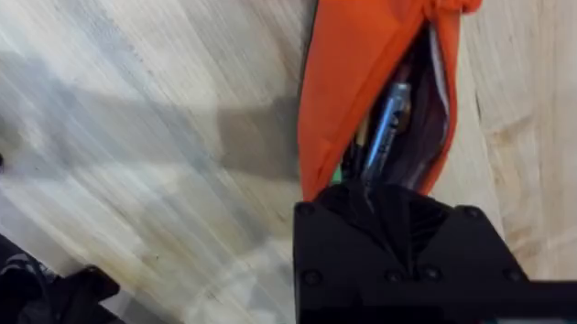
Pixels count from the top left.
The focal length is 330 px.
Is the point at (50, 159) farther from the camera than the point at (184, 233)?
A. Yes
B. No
B
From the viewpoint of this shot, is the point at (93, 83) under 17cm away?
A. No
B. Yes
A
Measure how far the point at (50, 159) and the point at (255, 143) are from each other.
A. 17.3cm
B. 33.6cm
A
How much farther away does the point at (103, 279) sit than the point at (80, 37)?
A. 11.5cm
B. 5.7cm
A
